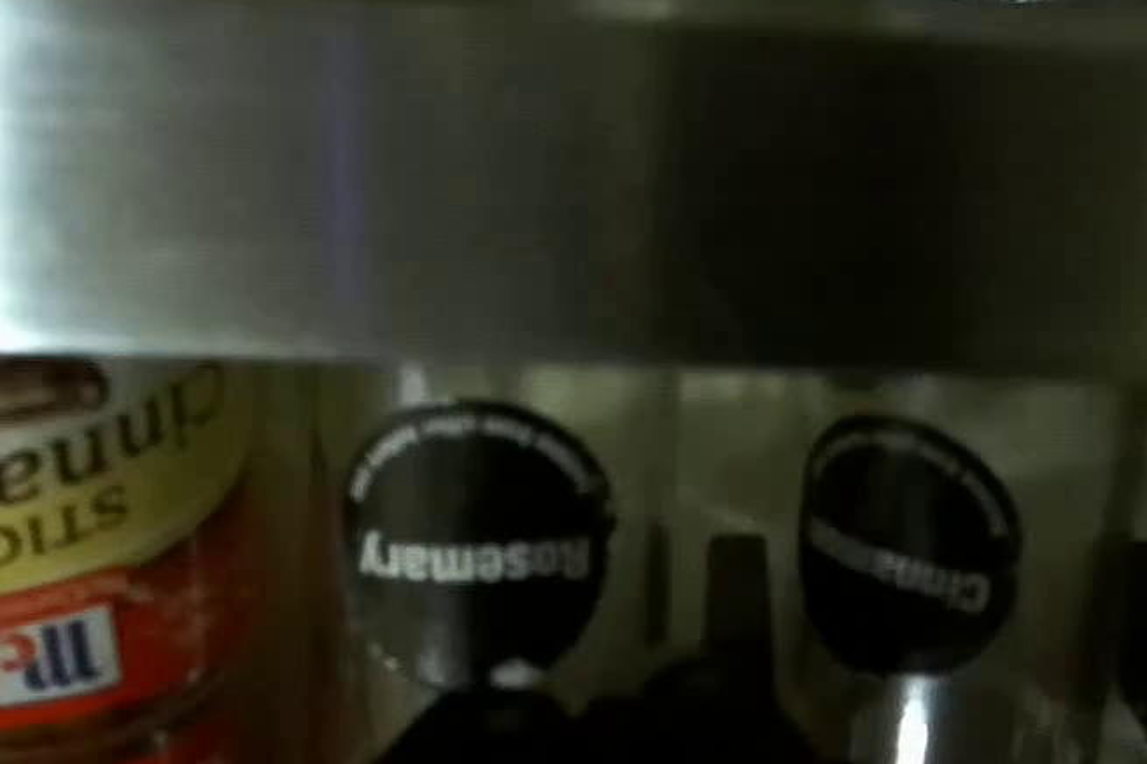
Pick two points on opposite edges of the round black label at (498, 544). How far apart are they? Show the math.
Physical size ≈ 2.6 cm
Edge pixels: (345, 544), (606, 544)
Size in the image = 606 - 345 = 261 px
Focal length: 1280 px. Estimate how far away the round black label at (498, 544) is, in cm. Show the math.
Distance = focal length * physical size / size in the image = 1280 * 2.6 / 261 = 12.8 cm
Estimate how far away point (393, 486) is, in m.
0.127
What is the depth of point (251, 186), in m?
0.088
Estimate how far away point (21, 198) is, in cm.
8.7
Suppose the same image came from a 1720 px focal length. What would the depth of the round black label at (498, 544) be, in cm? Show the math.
Distance = focal length * physical size / size in the image = 1720 * 2.6 / 261 = 17.1 cm
